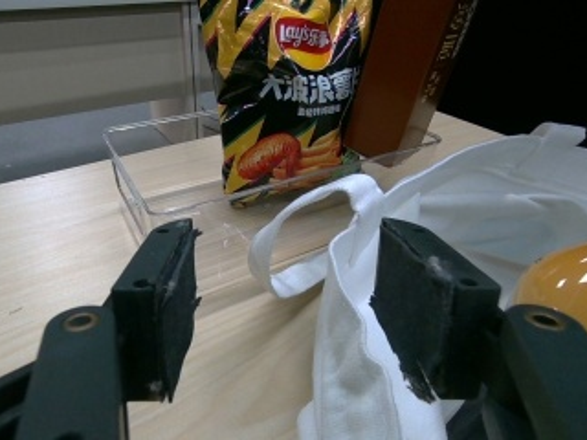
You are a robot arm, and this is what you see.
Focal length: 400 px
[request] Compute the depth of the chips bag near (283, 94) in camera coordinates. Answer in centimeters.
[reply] ~31.6 centimeters
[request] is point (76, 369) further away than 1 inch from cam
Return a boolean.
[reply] true
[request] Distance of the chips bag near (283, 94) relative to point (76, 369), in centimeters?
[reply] ~28.9 centimeters
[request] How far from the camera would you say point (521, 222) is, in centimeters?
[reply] ~29.3 centimeters
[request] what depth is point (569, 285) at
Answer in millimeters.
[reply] ~130 millimeters
